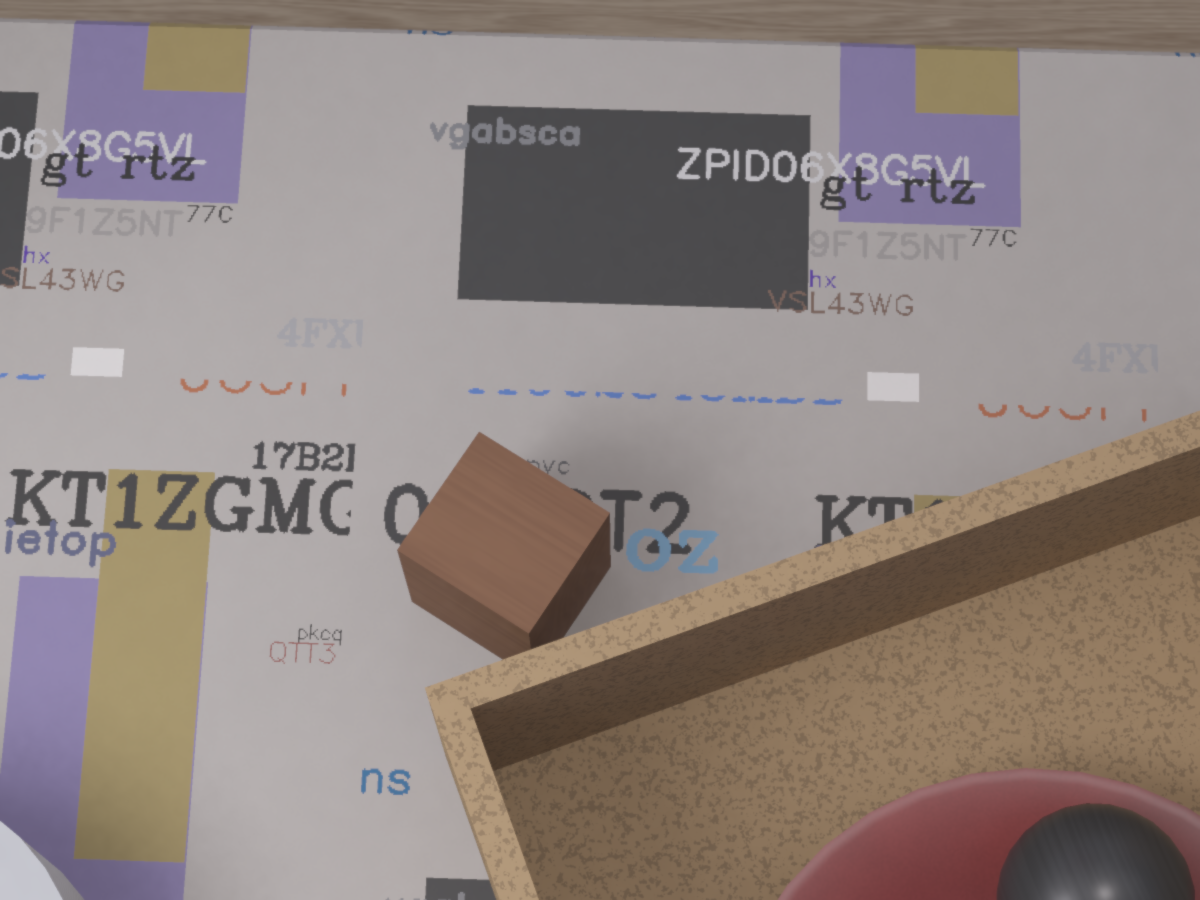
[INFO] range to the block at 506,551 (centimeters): 63.5
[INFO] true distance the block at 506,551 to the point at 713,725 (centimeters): 7.1
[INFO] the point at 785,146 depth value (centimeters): 71.3
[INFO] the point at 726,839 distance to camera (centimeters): 65.9
